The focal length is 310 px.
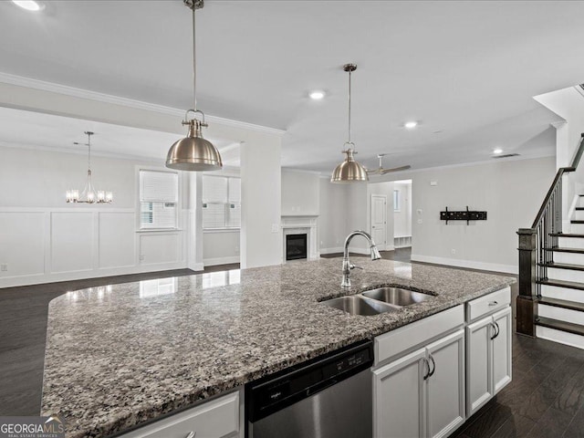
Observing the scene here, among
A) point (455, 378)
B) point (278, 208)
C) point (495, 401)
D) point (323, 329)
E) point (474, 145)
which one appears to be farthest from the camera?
point (474, 145)

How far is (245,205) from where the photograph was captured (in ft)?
14.4

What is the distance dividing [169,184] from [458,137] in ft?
20.8

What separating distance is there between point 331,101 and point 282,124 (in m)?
1.04

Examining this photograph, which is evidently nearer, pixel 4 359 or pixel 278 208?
pixel 4 359

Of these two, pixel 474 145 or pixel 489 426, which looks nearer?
pixel 489 426

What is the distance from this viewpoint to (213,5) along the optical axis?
1.92m

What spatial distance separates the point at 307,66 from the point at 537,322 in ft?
12.1

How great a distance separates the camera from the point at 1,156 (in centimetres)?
576

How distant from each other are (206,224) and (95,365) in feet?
23.5

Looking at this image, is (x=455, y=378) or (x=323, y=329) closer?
(x=323, y=329)

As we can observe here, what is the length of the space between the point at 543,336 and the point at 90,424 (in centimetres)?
433

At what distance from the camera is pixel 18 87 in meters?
2.92

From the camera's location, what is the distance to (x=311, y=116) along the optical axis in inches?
160

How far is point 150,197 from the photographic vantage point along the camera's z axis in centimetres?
741

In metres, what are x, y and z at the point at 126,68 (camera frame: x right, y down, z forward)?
(-1.45, -1.31, 2.73)

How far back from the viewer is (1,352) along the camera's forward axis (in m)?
3.22

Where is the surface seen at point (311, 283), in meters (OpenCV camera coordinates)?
(0.14, 0.46, 2.21)

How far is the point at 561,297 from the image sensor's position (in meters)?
3.66

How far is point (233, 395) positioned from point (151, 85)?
3.05 m

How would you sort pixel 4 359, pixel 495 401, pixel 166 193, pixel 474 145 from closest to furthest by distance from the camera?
1. pixel 495 401
2. pixel 4 359
3. pixel 474 145
4. pixel 166 193

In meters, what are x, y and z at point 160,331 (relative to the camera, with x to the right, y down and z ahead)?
(-0.56, 0.48, 1.32)

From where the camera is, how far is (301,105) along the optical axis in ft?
11.9
